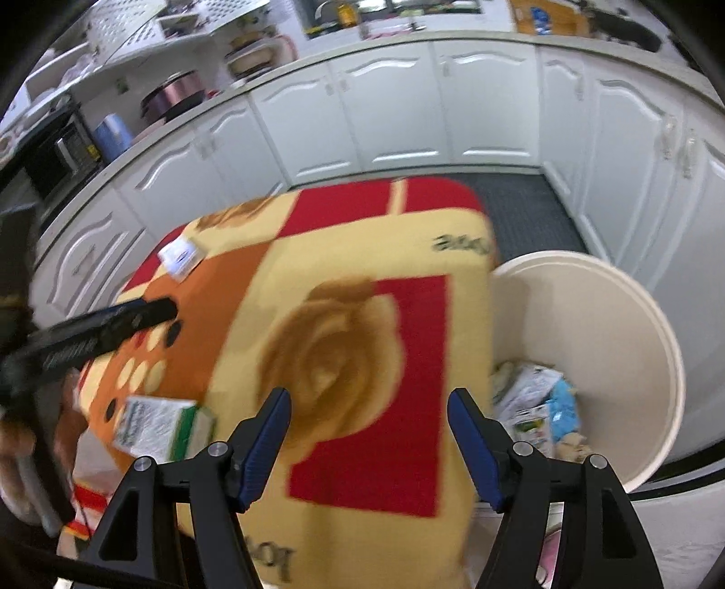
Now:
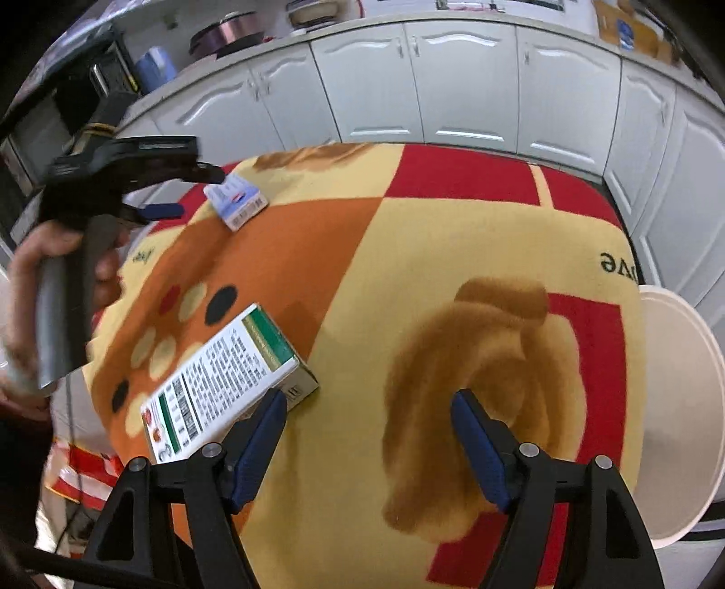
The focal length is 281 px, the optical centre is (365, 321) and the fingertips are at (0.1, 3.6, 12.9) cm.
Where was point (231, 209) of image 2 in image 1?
[178, 265]
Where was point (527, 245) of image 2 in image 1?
[367, 249]
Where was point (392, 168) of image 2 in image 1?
[284, 214]
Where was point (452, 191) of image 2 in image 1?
[323, 221]
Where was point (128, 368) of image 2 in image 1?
[115, 390]
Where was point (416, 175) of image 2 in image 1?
[300, 215]
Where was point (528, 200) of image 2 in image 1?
[380, 212]
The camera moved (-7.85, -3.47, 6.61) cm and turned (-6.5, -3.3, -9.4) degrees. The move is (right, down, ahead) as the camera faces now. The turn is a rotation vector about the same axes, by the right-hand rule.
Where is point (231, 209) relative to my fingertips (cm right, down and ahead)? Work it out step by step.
Same point in image 1: (178, 265)
Lens distortion: too large to triangulate
Estimated depth ≈ 23.0 cm
Right of the camera ≈ -12.7 cm
Down from the camera ≈ -10.7 cm
Offset = (right, down, depth) - fingertips = (-12.7, -10.7, 23.0) - (0.1, 3.6, 12.9) = (-12.8, -14.3, 10.1) cm
Would closing now pinch that exact spot? no
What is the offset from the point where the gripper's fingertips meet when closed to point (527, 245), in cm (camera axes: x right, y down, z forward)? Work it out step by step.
Same point in image 1: (367, 249)
Lens distortion: too large to triangulate
Estimated depth ≈ 15.5 cm
Right of the camera ≈ 10.5 cm
Down from the camera ≈ -4.9 cm
Offset = (right, down, depth) - fingertips = (10.5, -4.9, 15.5) - (0.1, 3.6, 12.9) = (10.4, -8.5, 2.6) cm
Would closing now pinch that exact spot? no
